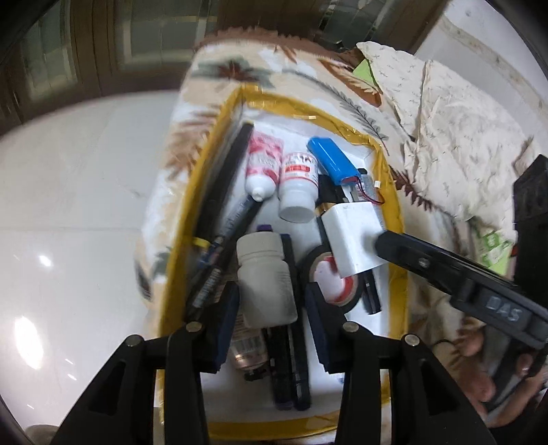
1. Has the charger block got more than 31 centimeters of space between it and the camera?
nope
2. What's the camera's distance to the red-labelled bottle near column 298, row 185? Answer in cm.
about 16.6 centimeters
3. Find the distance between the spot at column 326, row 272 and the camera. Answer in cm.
about 16.7 centimeters
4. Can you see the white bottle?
yep
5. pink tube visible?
yep
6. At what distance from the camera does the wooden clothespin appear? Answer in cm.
wooden clothespin not visible
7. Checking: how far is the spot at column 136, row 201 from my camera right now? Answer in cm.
about 57.1 centimeters
